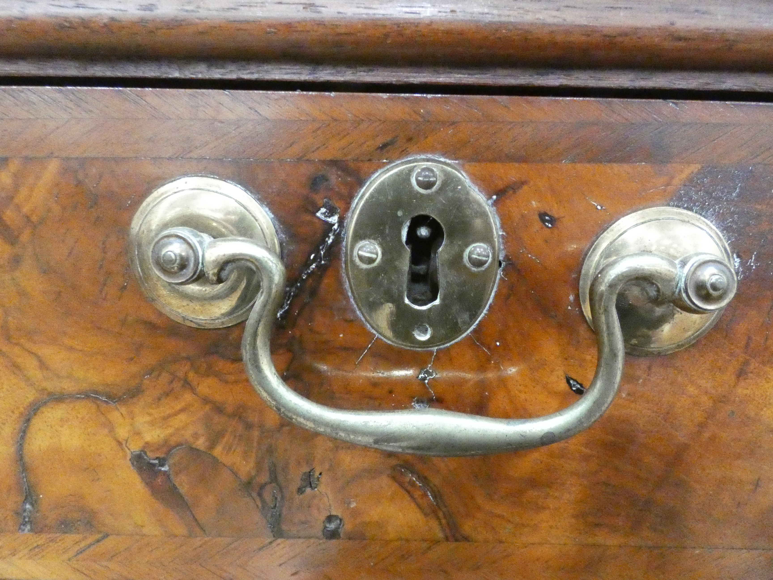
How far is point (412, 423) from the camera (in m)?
0.102
